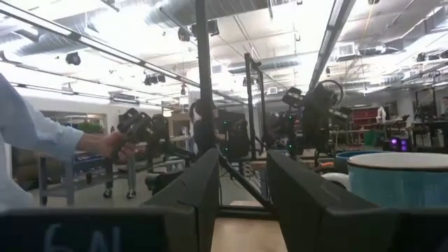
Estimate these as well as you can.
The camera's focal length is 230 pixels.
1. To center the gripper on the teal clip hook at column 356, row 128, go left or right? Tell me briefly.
I can't spot any teal clip hook.
2. Give the pixel coordinates of the blue mug.
column 399, row 178
